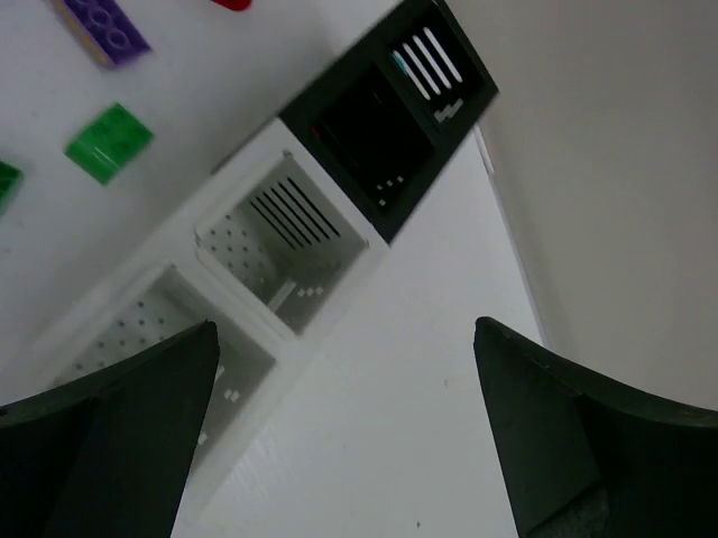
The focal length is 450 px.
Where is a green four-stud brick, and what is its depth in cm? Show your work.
Pixel: (116, 137)
Endpoints: (83, 169), (134, 118)
Size in the image = √((134 − 83)² + (169 − 118)²) = 72 px
Real size ≈ 4.9 cm
Depth = focal length × real size ÷ size in the image = 450 × 4.9 ÷ 72 = 30.6 cm
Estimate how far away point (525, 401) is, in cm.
10.3
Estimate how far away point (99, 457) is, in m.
0.082
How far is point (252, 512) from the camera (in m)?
0.352
